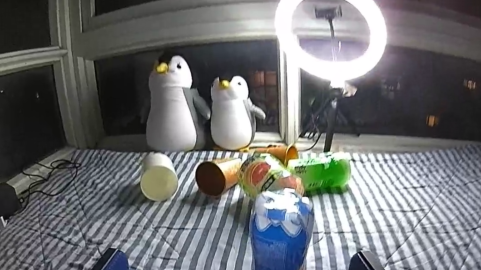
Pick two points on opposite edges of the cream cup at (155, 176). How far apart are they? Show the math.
True size ≈ 7.4 cm
Endpoints: (140, 174), (178, 180)
Size in pixels = sqrt((178 - 140)^2 + (180 - 174)^2) = 38 px
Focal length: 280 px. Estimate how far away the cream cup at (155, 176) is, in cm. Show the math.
Distance from the camera = focal length * true size / size in pixels = 280 * 7.4 / 38 = 54.5 cm
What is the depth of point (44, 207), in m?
0.52
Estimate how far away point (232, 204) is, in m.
0.51
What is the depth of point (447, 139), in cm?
75.6
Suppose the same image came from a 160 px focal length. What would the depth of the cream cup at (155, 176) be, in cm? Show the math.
Distance from the camera = focal length * true size / size in pixels = 160 * 7.4 / 38 = 31.2 cm
